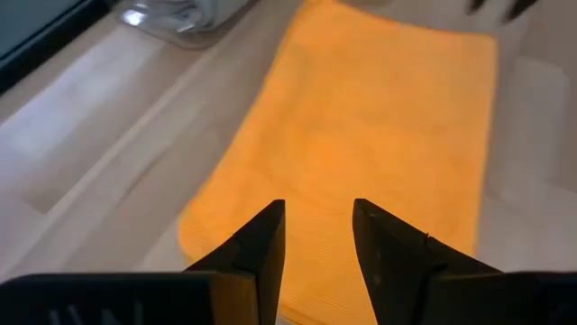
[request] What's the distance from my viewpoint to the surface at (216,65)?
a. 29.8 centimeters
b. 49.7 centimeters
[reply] a. 29.8 centimeters
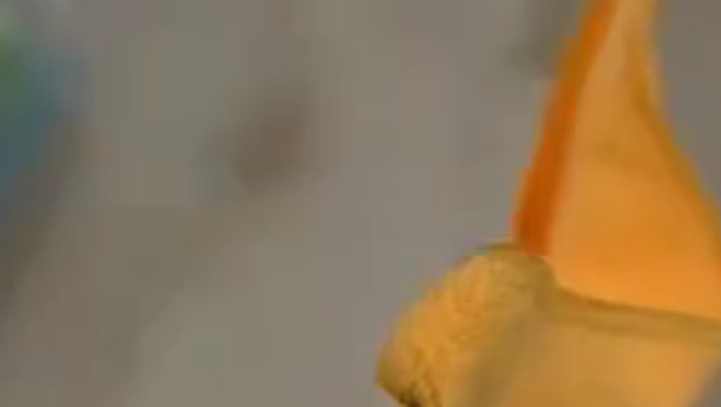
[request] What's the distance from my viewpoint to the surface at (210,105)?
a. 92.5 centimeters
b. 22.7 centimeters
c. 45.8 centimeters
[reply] c. 45.8 centimeters
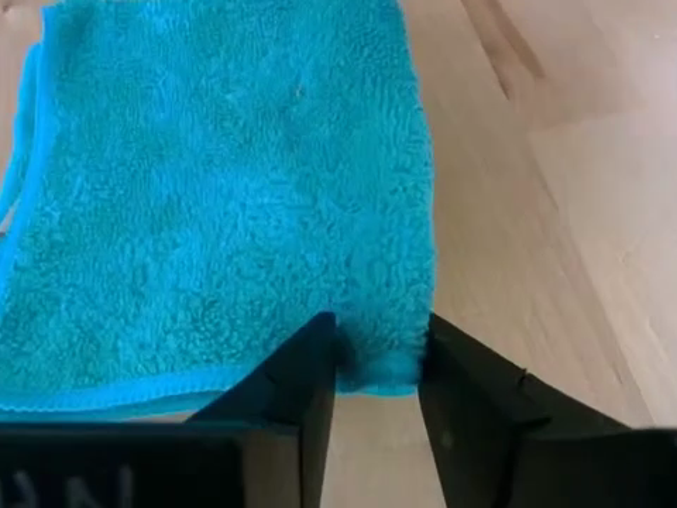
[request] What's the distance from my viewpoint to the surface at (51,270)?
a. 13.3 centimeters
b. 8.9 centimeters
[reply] a. 13.3 centimeters
